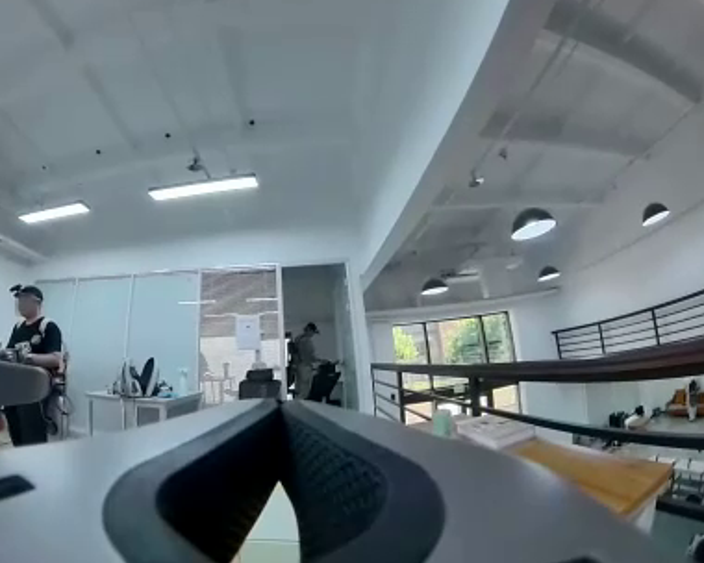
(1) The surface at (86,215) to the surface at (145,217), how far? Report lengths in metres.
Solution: About 1.265 metres
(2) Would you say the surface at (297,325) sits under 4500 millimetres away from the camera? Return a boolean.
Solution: False
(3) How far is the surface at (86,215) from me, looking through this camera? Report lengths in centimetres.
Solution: About 322.1 centimetres
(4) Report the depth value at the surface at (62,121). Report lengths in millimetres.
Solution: About 1789 millimetres
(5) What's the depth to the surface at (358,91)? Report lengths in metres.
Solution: About 2.649 metres
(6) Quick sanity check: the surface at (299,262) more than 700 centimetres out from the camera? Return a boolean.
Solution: False
